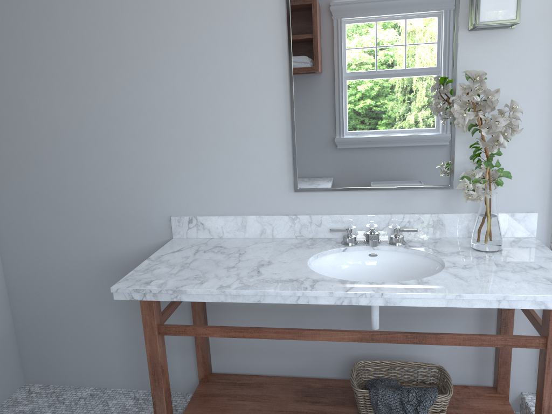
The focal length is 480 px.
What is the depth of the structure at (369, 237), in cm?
210.5
